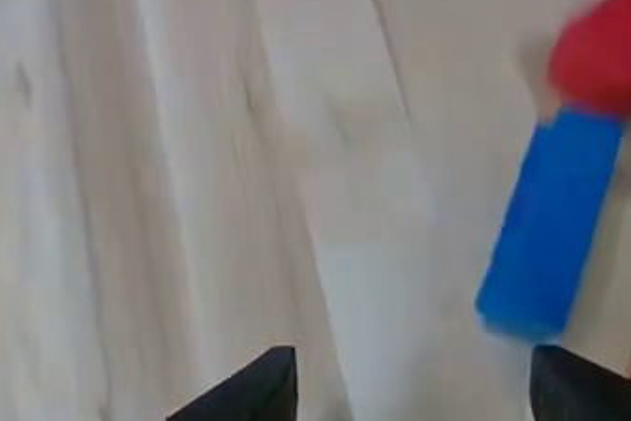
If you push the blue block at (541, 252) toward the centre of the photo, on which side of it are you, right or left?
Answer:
right
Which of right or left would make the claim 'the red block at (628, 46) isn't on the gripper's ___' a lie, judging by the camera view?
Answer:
right
